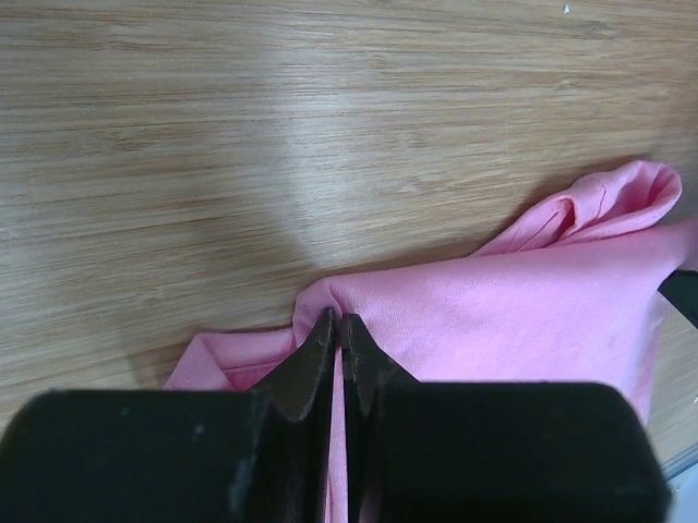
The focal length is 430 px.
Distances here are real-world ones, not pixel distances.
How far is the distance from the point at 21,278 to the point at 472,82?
140mm

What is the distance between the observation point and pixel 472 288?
0.162 meters

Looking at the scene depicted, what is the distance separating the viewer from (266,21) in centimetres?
10.2

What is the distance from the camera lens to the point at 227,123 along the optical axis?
110 millimetres

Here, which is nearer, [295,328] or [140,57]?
[140,57]

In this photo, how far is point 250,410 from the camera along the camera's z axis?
3.3cm

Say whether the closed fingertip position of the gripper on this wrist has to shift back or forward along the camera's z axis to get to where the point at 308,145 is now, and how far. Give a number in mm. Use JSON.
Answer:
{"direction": "back", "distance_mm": 27}

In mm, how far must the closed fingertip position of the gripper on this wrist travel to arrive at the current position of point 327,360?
53

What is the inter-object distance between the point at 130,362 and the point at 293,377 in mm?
75

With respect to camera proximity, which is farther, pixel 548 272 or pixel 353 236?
pixel 548 272

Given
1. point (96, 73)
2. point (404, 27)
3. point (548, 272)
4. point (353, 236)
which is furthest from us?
point (548, 272)

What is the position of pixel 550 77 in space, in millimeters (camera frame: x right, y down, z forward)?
(70, -65, 149)

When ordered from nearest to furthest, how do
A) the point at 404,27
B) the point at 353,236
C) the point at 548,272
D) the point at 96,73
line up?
the point at 96,73 < the point at 404,27 < the point at 353,236 < the point at 548,272

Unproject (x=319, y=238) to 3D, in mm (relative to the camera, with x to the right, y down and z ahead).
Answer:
(-10, -8, 140)

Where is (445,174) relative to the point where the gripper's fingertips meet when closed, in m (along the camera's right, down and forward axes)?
(0.037, -0.049, 0.001)

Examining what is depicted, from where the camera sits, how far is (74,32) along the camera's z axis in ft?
0.287

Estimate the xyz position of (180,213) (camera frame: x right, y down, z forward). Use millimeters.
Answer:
(-46, -14, 116)

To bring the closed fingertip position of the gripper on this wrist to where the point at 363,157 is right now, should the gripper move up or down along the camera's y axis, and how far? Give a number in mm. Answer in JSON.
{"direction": "up", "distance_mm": 51}

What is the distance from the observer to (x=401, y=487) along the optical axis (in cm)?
3.1

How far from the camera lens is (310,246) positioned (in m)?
0.140

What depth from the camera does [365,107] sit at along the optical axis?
0.407 ft

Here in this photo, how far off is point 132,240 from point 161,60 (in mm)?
46

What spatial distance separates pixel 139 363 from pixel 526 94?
0.157 m

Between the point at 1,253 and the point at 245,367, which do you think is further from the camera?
the point at 245,367

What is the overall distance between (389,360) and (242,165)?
0.065 metres

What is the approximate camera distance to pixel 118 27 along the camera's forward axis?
90mm

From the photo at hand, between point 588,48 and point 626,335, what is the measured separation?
0.458 feet
